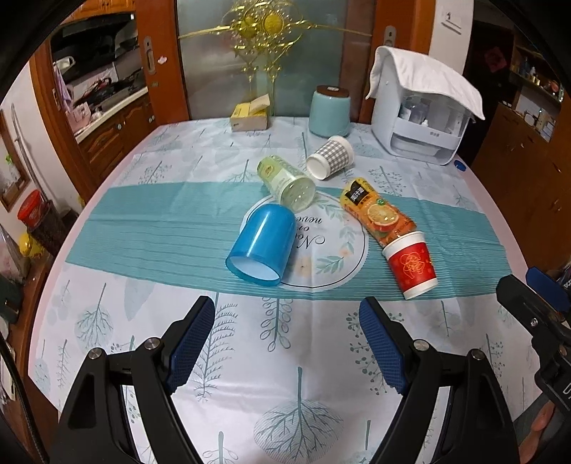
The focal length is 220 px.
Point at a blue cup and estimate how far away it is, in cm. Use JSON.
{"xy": [258, 256], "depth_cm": 24.5}
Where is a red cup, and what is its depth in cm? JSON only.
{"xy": [407, 255], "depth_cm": 25.5}
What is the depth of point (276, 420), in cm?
18.2
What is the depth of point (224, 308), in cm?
26.5
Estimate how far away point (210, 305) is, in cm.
11.0
